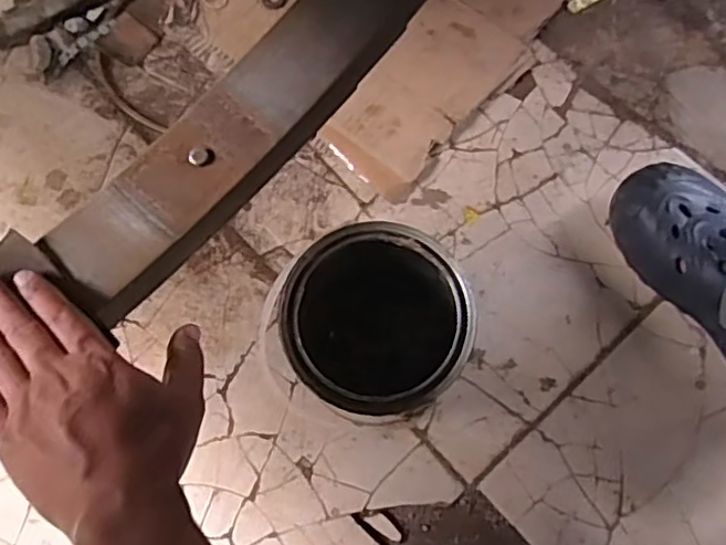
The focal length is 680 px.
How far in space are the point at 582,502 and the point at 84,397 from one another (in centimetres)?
46.8

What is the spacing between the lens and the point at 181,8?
750 millimetres

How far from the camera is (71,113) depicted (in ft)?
2.419

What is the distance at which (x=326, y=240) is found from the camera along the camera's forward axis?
21.61 inches

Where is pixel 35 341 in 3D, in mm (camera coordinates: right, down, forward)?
(-183, 38, 377)

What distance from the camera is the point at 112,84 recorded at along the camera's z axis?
0.743 metres

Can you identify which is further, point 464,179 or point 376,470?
point 464,179

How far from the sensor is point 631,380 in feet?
2.172

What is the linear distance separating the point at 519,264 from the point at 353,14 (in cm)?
32.7

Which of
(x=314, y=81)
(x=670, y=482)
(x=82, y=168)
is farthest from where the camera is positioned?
(x=82, y=168)

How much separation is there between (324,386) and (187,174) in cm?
18.7

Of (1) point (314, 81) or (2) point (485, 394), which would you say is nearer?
(1) point (314, 81)

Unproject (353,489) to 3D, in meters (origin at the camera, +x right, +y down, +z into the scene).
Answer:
(-0.010, 0.205, 0.647)

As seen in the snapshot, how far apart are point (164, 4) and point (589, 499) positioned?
2.221ft

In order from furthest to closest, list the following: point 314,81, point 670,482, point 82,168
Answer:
point 82,168
point 670,482
point 314,81

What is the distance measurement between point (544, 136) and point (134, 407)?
0.542 metres

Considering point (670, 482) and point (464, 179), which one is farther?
point (464, 179)

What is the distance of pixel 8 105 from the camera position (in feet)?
2.421

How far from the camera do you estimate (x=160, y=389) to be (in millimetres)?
385

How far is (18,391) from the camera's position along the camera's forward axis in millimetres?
363

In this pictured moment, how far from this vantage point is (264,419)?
664mm

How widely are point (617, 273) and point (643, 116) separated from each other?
18.5 centimetres

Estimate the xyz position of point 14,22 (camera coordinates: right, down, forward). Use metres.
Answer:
(-0.382, -0.274, 0.736)
